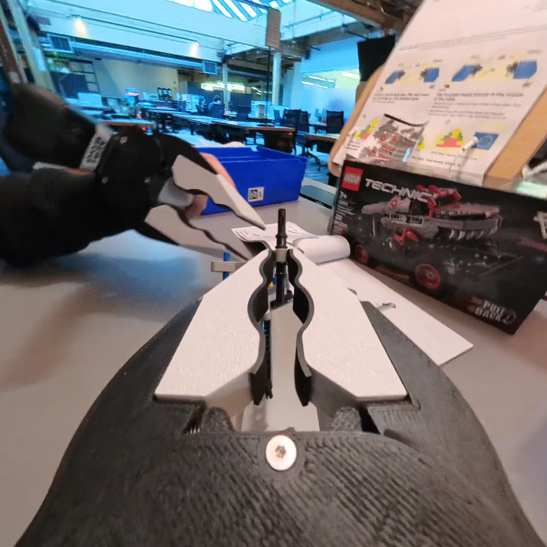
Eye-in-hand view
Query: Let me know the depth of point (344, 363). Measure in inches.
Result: Somewhere near 2.8in.
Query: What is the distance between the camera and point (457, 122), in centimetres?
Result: About 38.2cm.
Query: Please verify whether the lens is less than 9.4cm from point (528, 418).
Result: No.
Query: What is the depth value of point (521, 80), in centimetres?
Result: Approximately 33.4cm.
